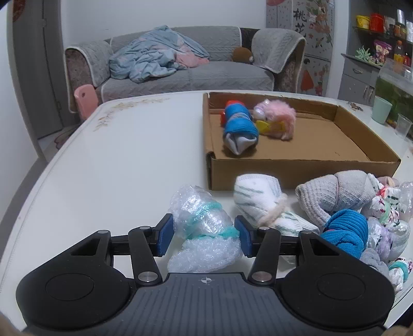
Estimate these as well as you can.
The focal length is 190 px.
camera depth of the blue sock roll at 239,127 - 244 mm
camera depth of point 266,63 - 1104 mm
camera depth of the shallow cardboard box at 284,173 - 197 mm
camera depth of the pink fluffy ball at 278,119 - 277 mm
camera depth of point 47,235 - 156 mm
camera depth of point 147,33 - 1203 mm
